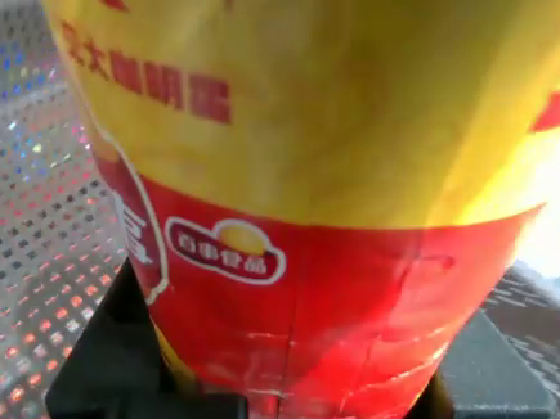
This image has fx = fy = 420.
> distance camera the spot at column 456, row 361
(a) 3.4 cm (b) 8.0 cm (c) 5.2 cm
(b)
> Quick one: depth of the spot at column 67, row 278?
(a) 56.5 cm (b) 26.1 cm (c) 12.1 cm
(b)
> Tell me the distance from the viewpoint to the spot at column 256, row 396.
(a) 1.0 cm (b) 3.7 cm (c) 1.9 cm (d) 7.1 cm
(d)
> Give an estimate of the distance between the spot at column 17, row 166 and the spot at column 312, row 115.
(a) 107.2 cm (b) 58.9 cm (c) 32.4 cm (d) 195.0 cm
(c)
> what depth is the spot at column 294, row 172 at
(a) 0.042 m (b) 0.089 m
(a)
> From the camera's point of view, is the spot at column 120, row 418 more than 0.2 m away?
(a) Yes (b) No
(b)
